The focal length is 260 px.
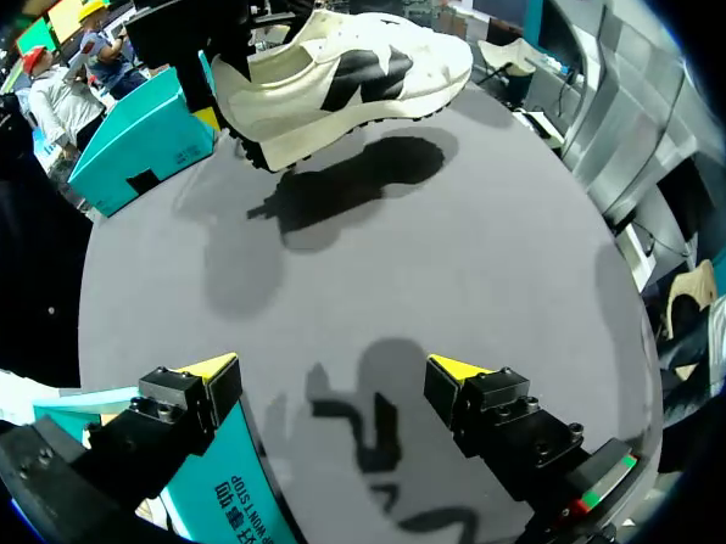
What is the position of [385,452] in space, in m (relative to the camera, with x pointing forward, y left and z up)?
(0.205, -0.025, -0.175)

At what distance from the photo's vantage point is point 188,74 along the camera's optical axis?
127 mm

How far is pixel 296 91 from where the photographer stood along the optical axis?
0.165 m

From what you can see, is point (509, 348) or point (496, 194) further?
point (496, 194)

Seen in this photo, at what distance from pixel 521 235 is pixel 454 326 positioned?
0.162m

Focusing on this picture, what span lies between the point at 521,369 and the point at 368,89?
318 millimetres

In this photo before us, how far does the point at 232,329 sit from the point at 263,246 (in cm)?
10.6

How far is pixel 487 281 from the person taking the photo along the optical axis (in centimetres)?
27.2

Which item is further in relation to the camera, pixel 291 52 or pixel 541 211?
pixel 541 211

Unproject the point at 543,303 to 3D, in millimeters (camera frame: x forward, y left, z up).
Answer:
(259, -223, -40)

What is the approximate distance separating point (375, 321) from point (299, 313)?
3.17 inches

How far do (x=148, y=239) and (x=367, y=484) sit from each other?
1.501ft

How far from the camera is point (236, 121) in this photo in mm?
176

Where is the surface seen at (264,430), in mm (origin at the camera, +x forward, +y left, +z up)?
(212, 96, -162)

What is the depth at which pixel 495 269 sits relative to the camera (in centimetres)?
27.8

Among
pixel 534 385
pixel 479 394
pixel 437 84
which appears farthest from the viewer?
pixel 534 385

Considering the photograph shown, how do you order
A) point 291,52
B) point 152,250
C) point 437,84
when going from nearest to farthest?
point 291,52 < point 437,84 < point 152,250

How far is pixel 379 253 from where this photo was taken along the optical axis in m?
0.289

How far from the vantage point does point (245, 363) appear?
0.241m

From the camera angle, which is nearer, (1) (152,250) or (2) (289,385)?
(2) (289,385)

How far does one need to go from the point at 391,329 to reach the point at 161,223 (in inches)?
15.16

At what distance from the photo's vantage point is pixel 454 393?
8.0 centimetres

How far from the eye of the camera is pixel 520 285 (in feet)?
0.883
